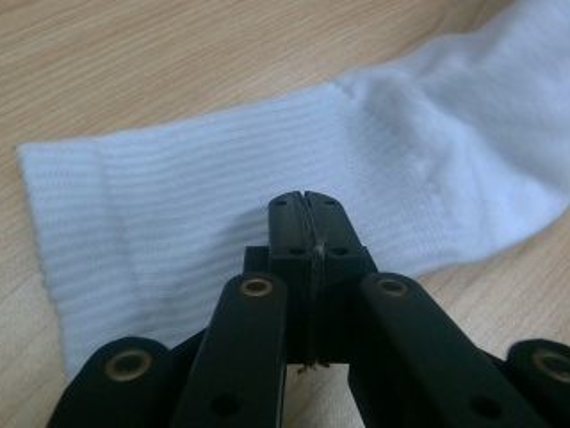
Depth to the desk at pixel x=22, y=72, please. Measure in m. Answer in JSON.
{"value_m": 0.123}
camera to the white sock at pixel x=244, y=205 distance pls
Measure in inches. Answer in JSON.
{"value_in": 4.6}
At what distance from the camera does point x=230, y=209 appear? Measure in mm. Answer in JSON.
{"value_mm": 115}
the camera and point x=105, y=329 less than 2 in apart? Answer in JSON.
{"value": false}
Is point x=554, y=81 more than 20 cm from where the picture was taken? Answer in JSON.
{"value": false}
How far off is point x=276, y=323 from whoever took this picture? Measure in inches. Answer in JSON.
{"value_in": 2.5}
